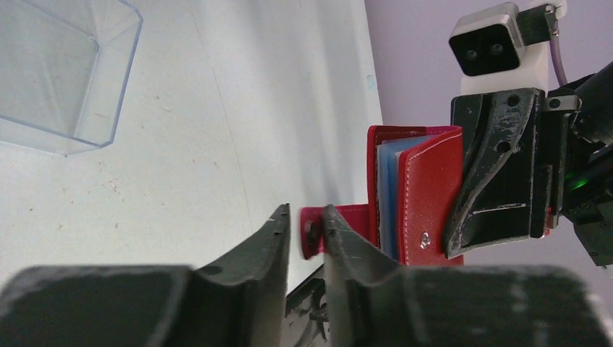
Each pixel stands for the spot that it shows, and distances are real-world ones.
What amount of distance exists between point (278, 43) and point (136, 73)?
20.6cm

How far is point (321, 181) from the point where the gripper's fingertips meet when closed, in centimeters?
32.8

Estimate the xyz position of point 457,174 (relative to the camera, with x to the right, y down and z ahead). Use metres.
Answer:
(0.089, 0.000, 0.184)

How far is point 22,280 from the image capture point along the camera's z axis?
33 mm

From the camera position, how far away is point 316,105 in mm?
477

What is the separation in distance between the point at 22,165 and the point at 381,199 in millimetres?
223

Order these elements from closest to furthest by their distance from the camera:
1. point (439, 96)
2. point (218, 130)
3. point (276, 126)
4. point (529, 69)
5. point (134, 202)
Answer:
point (529, 69)
point (134, 202)
point (218, 130)
point (276, 126)
point (439, 96)

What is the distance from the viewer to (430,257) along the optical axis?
16.8 cm

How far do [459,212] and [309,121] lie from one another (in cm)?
30.6

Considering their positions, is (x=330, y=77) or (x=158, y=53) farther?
(x=330, y=77)

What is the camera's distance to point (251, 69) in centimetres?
36.9

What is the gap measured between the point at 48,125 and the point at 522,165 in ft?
1.05

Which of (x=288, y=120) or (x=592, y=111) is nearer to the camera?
(x=592, y=111)

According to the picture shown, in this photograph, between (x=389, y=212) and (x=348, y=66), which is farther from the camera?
(x=348, y=66)

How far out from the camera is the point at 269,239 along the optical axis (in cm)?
9.9

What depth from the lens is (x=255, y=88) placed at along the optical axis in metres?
0.37

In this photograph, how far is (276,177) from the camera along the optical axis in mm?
393

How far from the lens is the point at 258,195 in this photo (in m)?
0.36

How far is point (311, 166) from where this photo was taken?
18.02 inches

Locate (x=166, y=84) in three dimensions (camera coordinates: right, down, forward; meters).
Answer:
(-0.129, -0.081, 0.280)

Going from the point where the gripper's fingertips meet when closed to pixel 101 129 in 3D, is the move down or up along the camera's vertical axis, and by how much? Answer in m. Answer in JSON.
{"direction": "up", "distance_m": 0.053}

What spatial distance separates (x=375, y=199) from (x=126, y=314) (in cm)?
13.0

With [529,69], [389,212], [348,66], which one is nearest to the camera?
[389,212]

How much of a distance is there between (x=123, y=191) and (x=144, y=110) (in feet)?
0.23

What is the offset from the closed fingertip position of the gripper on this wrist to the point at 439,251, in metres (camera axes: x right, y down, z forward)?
(0.077, 0.026, 0.029)

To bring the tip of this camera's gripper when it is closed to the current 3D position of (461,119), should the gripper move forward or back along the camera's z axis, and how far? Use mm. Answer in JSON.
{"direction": "forward", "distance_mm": 77}

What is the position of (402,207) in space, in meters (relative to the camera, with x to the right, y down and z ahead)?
(0.043, 0.016, 0.142)
